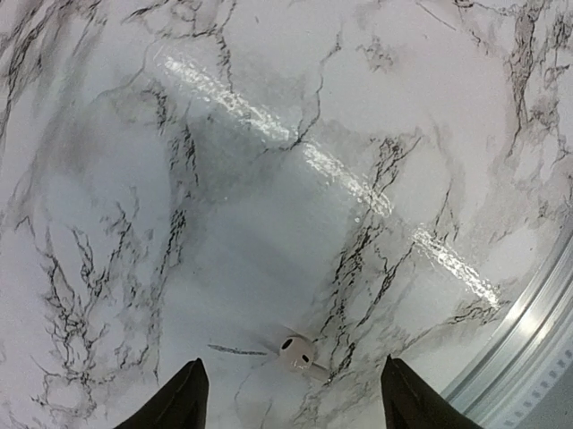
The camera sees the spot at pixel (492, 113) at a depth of 11.7 centimeters.
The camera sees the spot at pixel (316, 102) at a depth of 11.5 centimeters.
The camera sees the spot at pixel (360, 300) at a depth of 13.3 centimeters.
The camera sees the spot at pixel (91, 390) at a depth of 14.3 centimeters.
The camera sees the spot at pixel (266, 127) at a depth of 11.7 centimeters.
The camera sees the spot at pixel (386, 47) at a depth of 11.1 centimeters.
